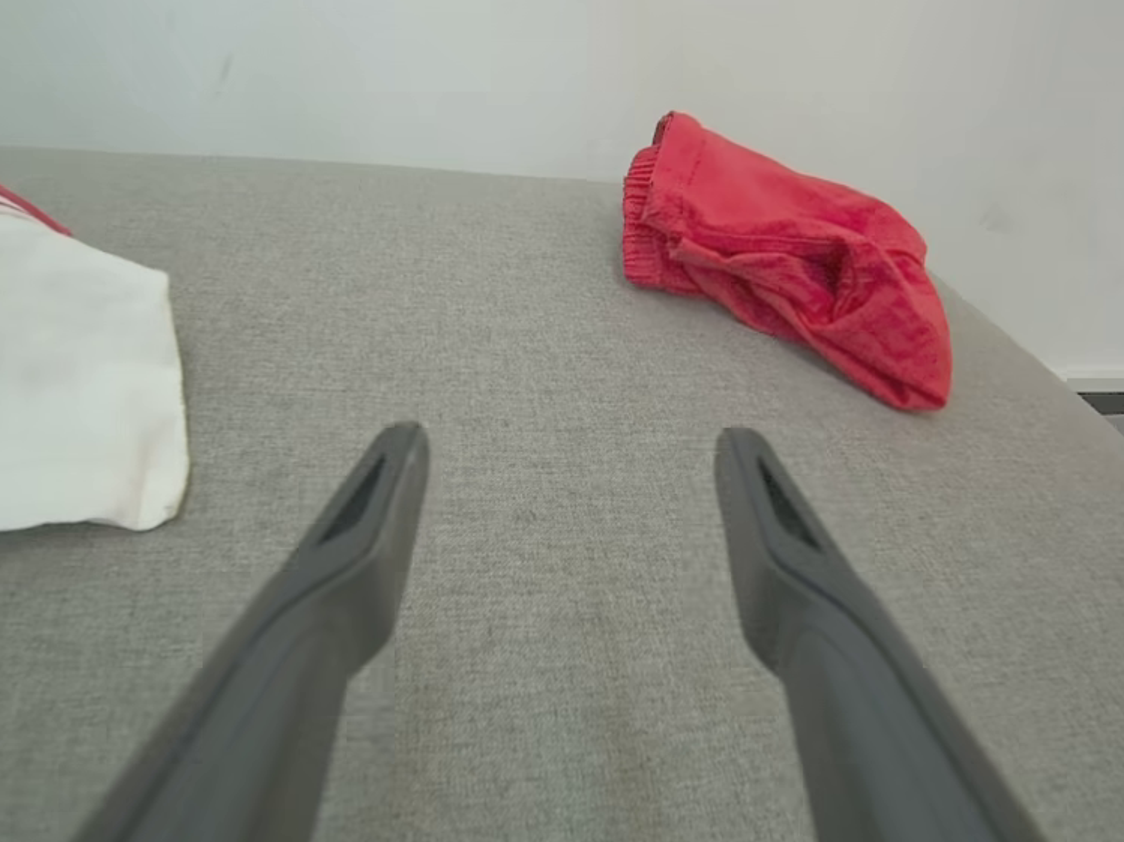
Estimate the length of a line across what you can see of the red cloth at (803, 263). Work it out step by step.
Real size: about 15.0 cm
Edges: (626, 179), (947, 332)
Apparent size = sqrt((947 - 626)^2 + (332 - 179)^2) = 356 px
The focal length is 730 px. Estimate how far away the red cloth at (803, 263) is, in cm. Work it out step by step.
Depth = focal length * real size / apparent size = 730 * 15.0 / 356 = 30.8 cm
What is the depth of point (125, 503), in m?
0.186
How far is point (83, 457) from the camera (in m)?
0.188
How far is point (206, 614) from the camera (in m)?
0.175
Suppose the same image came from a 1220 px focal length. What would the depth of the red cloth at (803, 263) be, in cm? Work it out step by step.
Depth = focal length * real size / apparent size = 1220 * 15.0 / 356 = 51.4 cm
